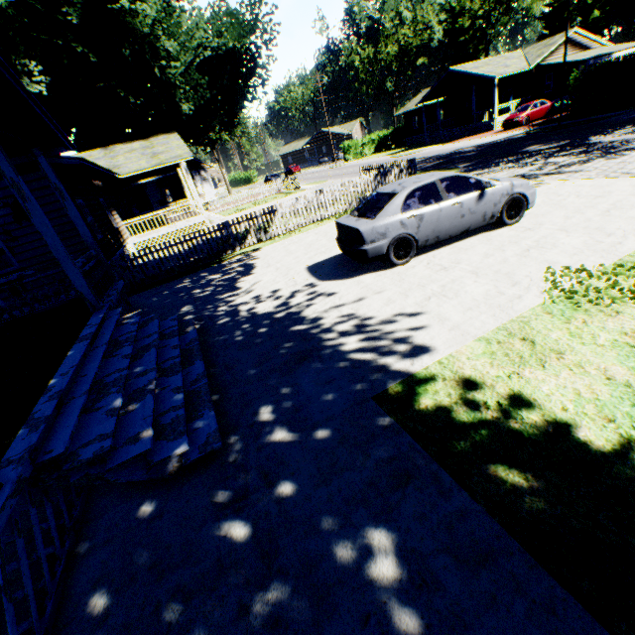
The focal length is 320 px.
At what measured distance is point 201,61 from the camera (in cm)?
2434

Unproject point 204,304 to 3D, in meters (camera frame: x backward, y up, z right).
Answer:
(-8.59, 0.36, -3.05)

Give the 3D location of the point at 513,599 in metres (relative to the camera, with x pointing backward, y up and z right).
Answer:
(-2.02, -1.80, 1.25)

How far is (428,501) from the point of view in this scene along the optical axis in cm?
267

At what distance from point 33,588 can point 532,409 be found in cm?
471

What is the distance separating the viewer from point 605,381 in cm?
324

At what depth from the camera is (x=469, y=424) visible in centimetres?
322

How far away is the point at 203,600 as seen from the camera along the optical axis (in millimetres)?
2463

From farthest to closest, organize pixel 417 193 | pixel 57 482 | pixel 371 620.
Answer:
pixel 417 193 > pixel 57 482 > pixel 371 620

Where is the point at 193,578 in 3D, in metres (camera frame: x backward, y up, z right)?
(-2.62, -2.16, -1.02)

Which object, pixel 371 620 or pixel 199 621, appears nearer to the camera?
pixel 371 620

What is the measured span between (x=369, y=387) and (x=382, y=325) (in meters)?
1.49

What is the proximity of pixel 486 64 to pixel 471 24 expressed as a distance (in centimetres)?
3738

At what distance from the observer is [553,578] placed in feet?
6.75

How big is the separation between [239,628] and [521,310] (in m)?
4.88

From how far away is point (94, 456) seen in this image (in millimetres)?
3082

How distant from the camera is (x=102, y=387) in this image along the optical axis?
4277 mm

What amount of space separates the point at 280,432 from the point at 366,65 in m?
75.9

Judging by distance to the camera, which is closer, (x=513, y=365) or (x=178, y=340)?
(x=513, y=365)

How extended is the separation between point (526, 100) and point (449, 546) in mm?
43578

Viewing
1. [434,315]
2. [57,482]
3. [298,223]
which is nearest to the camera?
[57,482]

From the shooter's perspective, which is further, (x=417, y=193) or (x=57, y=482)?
(x=417, y=193)

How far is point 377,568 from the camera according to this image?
2355mm
